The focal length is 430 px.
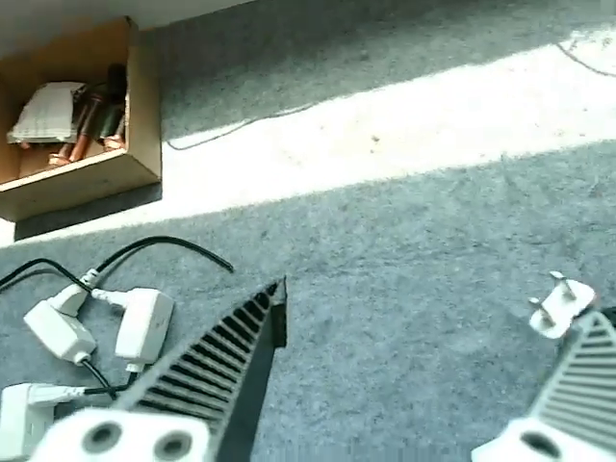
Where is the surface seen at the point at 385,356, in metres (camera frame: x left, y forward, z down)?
(-0.049, 0.276, 0.079)

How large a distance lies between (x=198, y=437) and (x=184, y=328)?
0.257 meters

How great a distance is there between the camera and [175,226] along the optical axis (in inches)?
13.82

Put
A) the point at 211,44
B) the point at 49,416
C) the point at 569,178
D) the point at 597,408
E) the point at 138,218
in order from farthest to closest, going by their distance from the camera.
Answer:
the point at 211,44 > the point at 138,218 > the point at 49,416 > the point at 569,178 > the point at 597,408

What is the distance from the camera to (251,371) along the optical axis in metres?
0.100

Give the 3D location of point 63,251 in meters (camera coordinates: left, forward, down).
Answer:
(0.207, 0.370, 0.017)

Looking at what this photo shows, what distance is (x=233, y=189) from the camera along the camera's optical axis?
350 mm

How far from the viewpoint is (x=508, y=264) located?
0.912ft

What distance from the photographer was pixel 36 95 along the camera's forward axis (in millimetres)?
407

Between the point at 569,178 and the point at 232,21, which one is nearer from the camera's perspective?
the point at 569,178

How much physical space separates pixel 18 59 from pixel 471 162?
41.3cm

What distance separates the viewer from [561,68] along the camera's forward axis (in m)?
0.317

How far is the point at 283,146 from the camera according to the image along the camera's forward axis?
353 mm

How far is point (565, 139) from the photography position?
0.977 ft

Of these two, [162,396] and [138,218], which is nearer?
[162,396]

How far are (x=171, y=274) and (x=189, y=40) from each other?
0.774ft

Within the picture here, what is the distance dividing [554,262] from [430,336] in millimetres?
90

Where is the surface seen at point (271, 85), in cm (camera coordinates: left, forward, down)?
(3.1, 37.9, -12.8)

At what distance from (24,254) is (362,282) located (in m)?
0.296

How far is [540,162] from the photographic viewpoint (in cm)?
29.6

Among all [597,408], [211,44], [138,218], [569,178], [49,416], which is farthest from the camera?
[211,44]

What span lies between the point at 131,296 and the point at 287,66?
231mm

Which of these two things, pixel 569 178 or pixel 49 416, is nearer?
pixel 569 178
